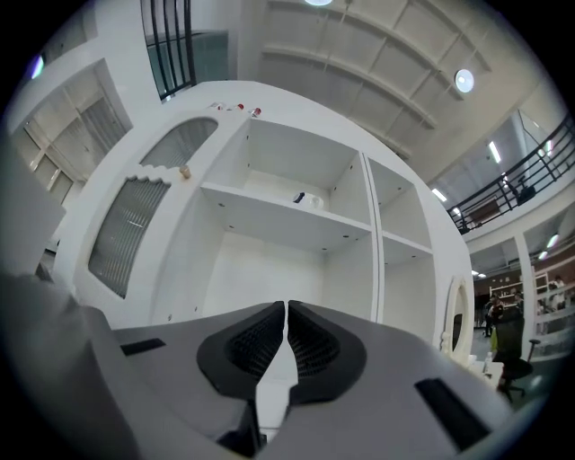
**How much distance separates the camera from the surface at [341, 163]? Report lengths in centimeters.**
About 47.6 cm

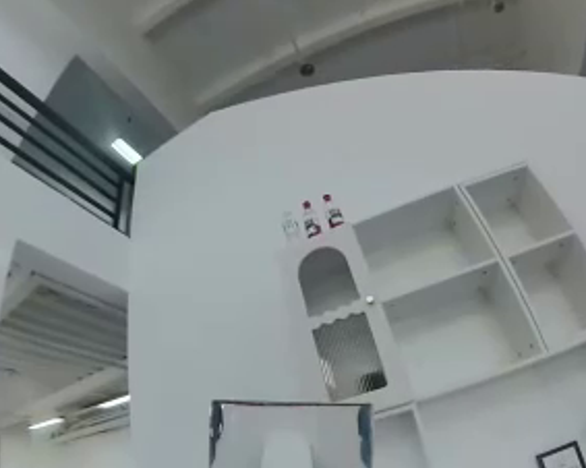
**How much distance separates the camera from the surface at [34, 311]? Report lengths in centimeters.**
About 198.0 cm

